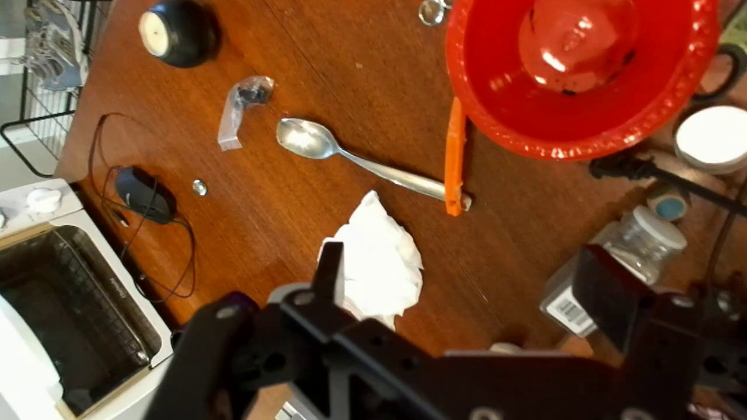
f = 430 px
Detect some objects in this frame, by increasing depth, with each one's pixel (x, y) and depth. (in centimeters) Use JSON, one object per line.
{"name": "white round lid", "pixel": [714, 135], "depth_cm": 26.9}
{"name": "white round lid", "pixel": [665, 231], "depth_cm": 28.3}
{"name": "clear plastic jar", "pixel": [644, 241], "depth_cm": 28.6}
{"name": "red plastic bowl", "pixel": [546, 79], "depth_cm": 31.0}
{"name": "orange plastic tool", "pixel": [456, 136], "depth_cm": 34.3}
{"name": "white round lid", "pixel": [154, 32], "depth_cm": 41.4}
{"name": "metal spoon", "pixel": [307, 139], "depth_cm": 41.7}
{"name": "clear plastic bag", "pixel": [252, 91], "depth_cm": 42.9}
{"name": "white crumpled tissue", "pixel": [383, 266], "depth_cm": 43.4}
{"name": "black computer mouse", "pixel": [140, 191], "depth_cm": 60.6}
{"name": "white toaster oven", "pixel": [79, 340], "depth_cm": 65.5}
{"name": "gray sneaker", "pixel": [62, 37], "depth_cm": 127.4}

